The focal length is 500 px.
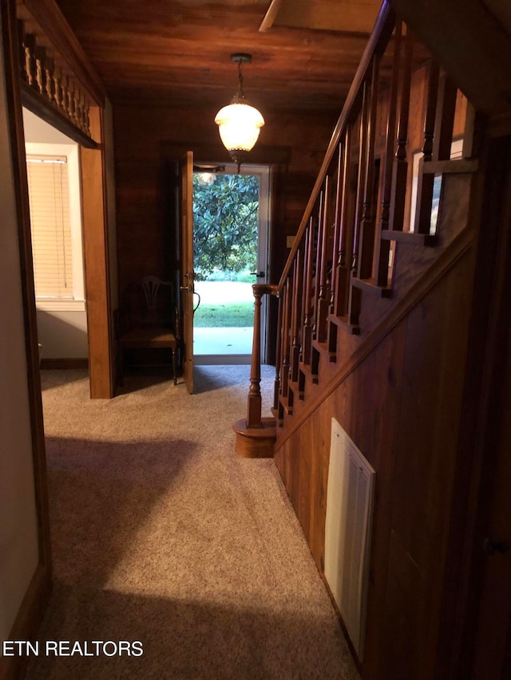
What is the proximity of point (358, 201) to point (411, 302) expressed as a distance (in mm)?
574

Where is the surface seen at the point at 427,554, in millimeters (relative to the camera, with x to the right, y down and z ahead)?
(397, 495, 1148)

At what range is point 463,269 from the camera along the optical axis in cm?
101

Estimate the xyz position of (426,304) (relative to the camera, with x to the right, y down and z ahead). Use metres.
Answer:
(0.40, -0.08, 1.16)

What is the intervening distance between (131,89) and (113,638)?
3774mm

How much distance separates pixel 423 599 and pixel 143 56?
338 cm

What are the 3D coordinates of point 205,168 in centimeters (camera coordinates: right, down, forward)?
(-46, -158, 457)

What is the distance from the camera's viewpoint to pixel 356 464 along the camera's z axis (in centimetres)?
159

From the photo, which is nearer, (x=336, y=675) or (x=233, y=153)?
(x=336, y=675)

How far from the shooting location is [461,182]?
40.4 inches

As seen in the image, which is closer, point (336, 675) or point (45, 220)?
point (336, 675)

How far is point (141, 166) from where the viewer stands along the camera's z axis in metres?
4.43

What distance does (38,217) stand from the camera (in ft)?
15.0

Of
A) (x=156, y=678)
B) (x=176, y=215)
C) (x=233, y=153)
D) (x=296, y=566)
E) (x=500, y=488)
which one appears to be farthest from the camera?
(x=176, y=215)

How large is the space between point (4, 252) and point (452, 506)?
1.36m

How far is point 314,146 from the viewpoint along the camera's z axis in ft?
15.1

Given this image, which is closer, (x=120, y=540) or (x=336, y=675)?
(x=336, y=675)

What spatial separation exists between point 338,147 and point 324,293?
56 cm

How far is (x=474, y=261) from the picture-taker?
3.14 feet

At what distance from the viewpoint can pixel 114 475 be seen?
280cm

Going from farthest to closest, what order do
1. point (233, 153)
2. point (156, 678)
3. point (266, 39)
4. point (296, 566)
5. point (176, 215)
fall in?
point (176, 215) → point (233, 153) → point (266, 39) → point (296, 566) → point (156, 678)

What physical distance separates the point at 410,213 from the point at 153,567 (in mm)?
2482

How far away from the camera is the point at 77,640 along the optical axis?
1673mm
